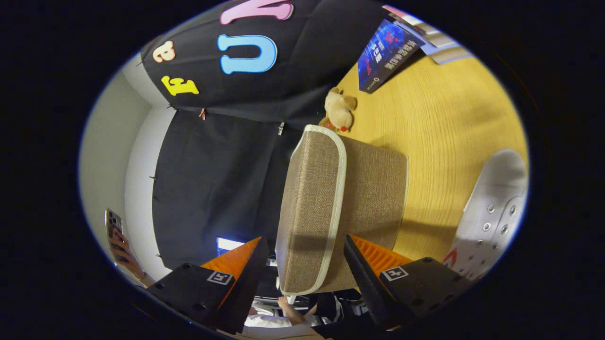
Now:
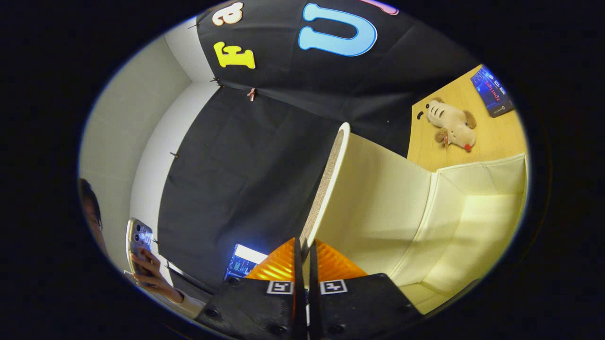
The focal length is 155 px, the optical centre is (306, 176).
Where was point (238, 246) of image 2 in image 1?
[219, 240]
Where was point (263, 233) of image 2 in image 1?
[236, 226]
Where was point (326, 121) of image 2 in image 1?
[265, 124]
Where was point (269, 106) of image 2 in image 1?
[218, 122]
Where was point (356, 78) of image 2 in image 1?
[275, 87]
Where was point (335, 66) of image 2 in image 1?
[256, 81]
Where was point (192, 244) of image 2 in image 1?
[186, 249]
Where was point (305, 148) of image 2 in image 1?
[251, 151]
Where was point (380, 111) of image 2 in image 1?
[305, 108]
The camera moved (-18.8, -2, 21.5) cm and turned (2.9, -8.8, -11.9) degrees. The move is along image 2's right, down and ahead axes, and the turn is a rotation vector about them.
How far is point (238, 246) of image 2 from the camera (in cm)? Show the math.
Match in image 1: (219, 240)
Lens distortion: too large to triangulate
Estimated depth ≈ 72.9 cm
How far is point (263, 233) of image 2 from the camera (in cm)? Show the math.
Match in image 1: (236, 226)
Lens distortion: too large to triangulate
Estimated depth ≈ 85.4 cm
